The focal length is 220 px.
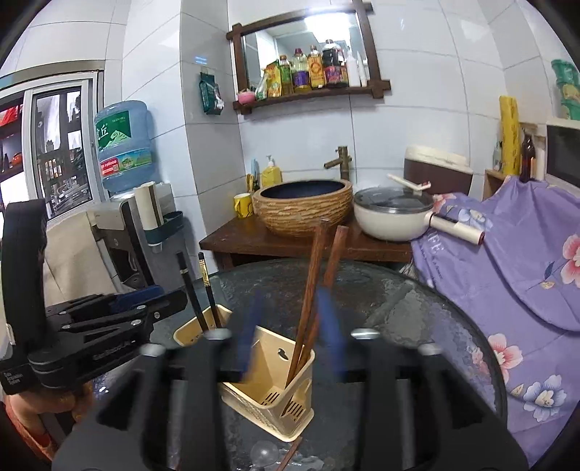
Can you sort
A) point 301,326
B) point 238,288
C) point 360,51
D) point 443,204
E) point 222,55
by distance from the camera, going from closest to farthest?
point 301,326 < point 238,288 < point 443,204 < point 360,51 < point 222,55

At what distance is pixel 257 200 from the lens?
2.598 ft

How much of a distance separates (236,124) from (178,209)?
21.59 inches

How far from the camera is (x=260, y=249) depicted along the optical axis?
0.77 meters

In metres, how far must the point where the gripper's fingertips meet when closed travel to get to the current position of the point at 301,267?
0.49

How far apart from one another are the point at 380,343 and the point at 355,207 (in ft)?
2.22

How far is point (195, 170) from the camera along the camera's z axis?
33.09 inches

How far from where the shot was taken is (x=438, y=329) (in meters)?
0.33

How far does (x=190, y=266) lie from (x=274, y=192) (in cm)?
56.9

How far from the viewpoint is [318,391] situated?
0.890 ft

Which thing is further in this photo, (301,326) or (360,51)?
(360,51)

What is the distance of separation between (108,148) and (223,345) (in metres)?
0.98

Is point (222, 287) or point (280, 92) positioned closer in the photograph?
point (222, 287)

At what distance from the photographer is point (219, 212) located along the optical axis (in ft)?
3.31

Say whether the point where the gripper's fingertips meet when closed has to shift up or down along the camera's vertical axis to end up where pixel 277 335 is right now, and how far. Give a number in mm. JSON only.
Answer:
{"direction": "down", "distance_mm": 64}

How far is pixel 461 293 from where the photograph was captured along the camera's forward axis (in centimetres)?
47.1

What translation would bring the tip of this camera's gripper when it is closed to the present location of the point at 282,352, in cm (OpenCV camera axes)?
(-0.9, 8.7, 7.8)

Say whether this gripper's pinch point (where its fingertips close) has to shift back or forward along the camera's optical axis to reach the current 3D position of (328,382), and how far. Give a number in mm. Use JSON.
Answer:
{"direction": "forward", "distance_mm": 154}

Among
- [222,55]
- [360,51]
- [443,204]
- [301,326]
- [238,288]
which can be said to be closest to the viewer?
[301,326]

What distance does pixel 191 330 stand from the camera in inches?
8.89

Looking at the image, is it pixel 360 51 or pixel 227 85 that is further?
pixel 227 85

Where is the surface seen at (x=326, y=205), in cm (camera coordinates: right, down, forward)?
(12.0, -9.2, 71.7)

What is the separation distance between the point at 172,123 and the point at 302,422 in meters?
1.04

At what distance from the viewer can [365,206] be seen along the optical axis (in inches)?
25.81

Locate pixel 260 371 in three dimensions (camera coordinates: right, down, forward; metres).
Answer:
(-0.035, 0.163, 0.226)

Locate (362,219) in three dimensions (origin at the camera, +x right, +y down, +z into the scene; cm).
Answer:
(23.1, -4.5, 68.6)
